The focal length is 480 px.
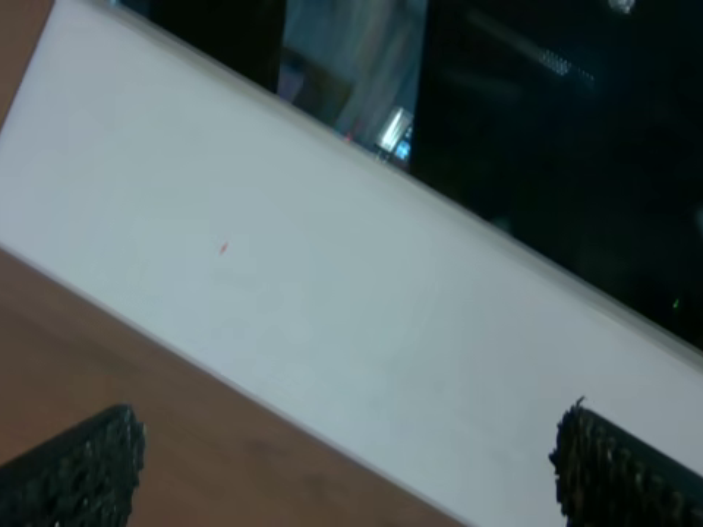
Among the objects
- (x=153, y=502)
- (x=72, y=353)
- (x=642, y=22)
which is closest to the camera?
(x=153, y=502)

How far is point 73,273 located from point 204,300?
194 mm

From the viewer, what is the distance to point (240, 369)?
2.227 ft

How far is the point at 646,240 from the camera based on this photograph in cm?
65.7

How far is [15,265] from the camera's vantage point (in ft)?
2.164

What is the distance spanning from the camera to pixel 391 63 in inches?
24.93

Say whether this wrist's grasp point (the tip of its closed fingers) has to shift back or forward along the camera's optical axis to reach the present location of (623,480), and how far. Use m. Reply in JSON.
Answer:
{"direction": "back", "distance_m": 0.022}

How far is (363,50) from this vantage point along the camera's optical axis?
63.2cm

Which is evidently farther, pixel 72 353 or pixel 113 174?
pixel 113 174

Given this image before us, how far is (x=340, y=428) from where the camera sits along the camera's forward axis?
2.232 ft

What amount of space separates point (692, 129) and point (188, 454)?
0.754 metres

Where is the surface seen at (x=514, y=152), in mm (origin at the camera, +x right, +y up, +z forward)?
(222, 151, 646)

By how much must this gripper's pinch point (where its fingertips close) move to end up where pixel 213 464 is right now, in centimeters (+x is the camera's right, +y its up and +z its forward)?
(-15.2, -18.7, 42.5)

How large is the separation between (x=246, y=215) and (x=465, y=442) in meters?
0.440

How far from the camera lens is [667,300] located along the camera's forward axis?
667mm

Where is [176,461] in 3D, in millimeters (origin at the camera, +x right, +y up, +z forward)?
(-183, -207, 494)

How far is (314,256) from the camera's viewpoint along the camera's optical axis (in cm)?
64.7

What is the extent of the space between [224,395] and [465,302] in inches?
13.83

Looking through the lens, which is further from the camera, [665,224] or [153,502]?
[665,224]

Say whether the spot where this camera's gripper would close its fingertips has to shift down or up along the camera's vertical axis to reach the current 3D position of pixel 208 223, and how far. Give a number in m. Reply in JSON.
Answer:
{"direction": "up", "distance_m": 0.089}

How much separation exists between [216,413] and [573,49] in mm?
665

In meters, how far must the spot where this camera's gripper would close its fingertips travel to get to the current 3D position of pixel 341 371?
0.584

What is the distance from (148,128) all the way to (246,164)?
0.468 ft

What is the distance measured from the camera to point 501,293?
63.6 centimetres

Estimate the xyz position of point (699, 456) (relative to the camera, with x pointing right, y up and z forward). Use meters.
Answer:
(0.485, -0.269, 0.653)

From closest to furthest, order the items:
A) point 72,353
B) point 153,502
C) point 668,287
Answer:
point 153,502
point 72,353
point 668,287

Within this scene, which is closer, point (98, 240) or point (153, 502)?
point (153, 502)
